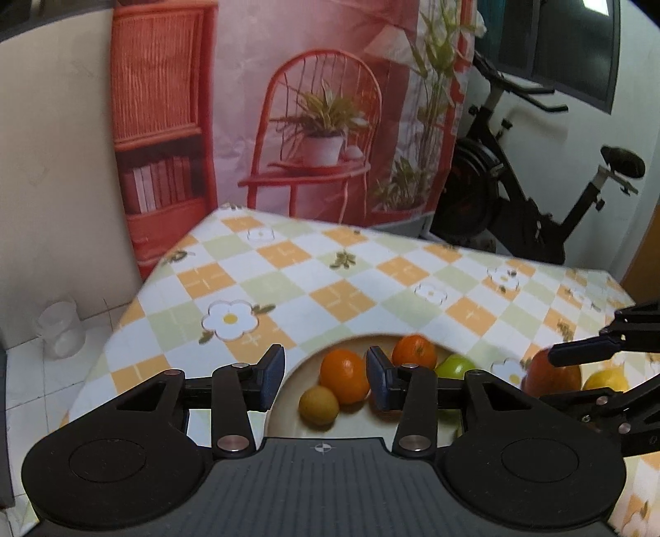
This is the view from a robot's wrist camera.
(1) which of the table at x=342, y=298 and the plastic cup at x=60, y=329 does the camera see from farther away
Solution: The plastic cup
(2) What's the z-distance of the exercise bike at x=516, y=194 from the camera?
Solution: Around 110.9 cm
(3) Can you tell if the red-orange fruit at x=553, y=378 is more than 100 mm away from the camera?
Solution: Yes
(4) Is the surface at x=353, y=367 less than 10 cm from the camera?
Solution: No
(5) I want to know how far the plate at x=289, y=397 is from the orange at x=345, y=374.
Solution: Around 4.4 cm
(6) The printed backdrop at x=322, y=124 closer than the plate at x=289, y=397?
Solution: No
